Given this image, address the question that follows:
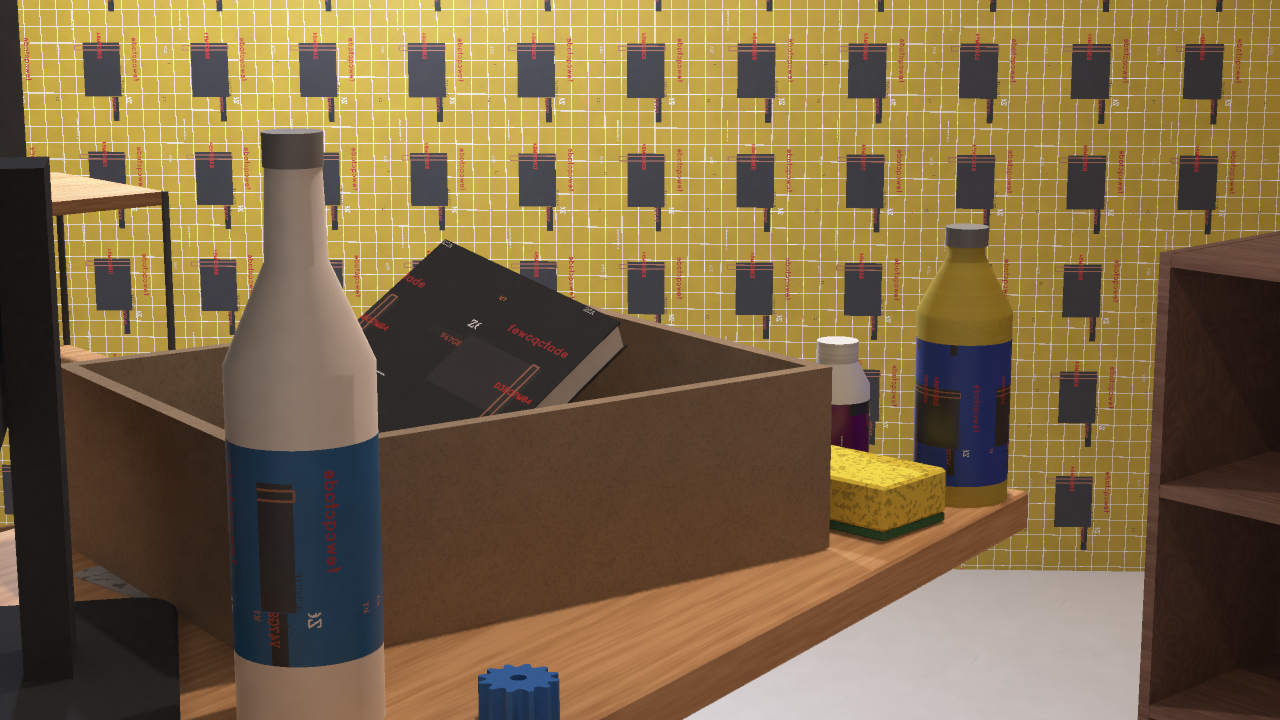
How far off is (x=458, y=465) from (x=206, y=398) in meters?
0.290

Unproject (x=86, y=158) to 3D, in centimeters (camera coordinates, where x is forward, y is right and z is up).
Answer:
(424.2, -109.3, 39.8)

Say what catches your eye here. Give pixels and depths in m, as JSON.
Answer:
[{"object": "bottle", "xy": [964, 373], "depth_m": 1.476}]

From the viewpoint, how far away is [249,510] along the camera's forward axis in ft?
3.454

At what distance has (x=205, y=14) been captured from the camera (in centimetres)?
417.4

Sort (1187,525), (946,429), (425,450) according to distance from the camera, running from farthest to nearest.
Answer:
(1187,525) → (946,429) → (425,450)

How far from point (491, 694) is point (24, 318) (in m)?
0.304

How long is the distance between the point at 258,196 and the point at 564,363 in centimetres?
298.1

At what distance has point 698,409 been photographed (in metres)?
1.315

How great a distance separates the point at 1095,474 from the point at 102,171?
205.7cm

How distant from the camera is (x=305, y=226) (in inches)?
41.03

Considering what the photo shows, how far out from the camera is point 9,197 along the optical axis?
3.537 ft

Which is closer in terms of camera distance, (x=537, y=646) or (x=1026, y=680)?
(x=537, y=646)

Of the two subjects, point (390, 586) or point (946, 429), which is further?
point (946, 429)

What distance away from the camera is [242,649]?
3.526 ft

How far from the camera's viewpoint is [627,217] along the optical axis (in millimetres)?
4213

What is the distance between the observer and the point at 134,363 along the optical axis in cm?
140.4

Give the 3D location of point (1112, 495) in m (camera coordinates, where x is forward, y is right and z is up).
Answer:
(4.278, 0.941, -0.270)
